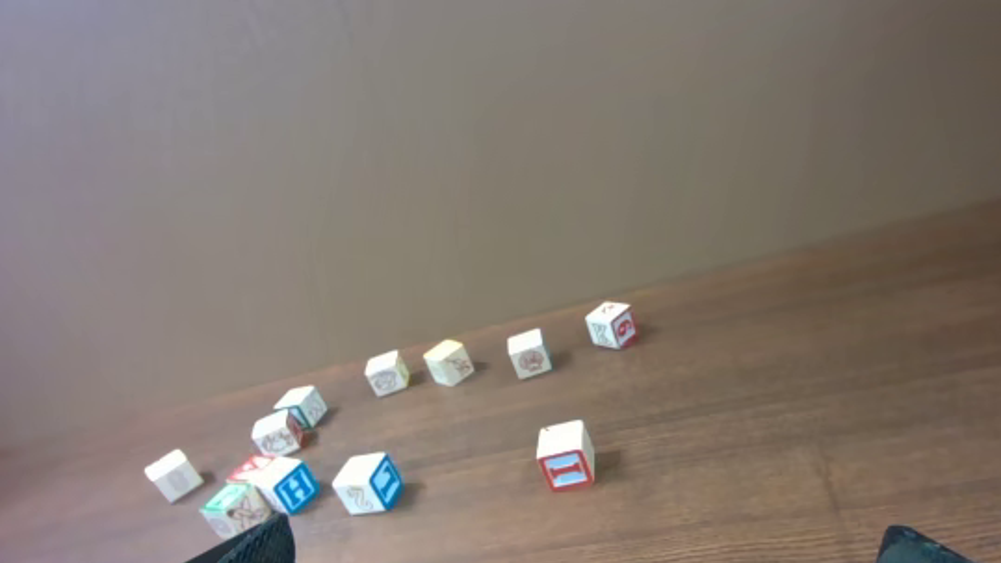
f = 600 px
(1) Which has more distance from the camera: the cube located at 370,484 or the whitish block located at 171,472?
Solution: The whitish block is farther.
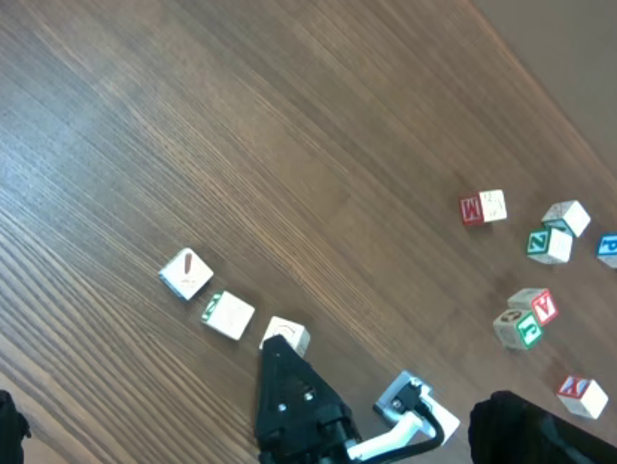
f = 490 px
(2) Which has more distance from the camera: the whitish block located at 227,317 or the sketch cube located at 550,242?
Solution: The sketch cube is farther.
